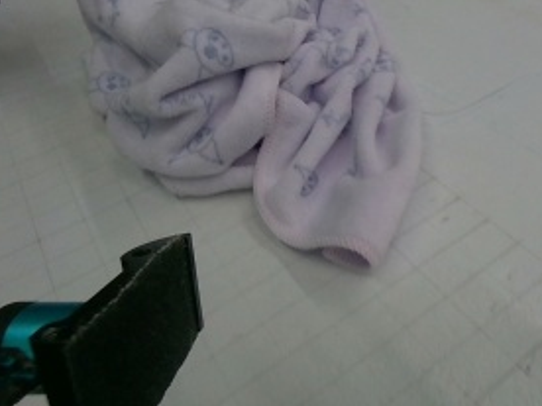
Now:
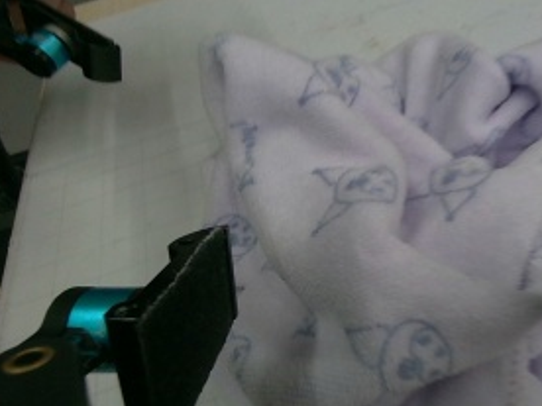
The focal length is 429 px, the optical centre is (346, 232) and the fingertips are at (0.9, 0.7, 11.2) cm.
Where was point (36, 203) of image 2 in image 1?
out of view
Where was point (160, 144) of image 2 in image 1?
[36, 77]
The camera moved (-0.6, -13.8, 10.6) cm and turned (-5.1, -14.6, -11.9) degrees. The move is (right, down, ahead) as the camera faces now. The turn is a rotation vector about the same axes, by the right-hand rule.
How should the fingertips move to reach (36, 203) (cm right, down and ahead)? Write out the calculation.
Match in image 1: out of view, so can't triangulate
Depth ≈ 24.3 cm
Right of the camera ≈ -17.8 cm
Down from the camera ≈ -1.7 cm
Offset = (right, down, depth) - fingertips = (-17.8, -1.7, 24.3) - (0.9, 0.7, 11.2) = (-18.7, -2.4, 13.1) cm
Would closing now pinch that exact spot? no
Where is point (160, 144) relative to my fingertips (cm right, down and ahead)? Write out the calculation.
Match in image 1: (36, 77)
Lens distortion: small
Without the rotation = (36, 77) rotated by (5.1, 14.6, 11.9) degrees = (207, 10)
Shift in y = 10 - 144 = -134 px
Pixels from centre = 10 - 232 = -222 px
Depth = (focal length * move down - pixels from centre * move ahead) / shift = (429 * (-13.8) - (-222) * 10.6) / (-134) = (-5920.2 - (-2353.2)) / (-134) = -3567 / (-134) = 26.6 cm
Right of the camera ≈ -11.7 cm
Down from the camera ≈ -5.5 cm
Offset = (right, down, depth) - fingertips = (-11.7, -5.5, 26.6) - (0.9, 0.7, 11.2) = (-12.6, -6.2, 15.4) cm
Would closing now pinch that exact spot? no
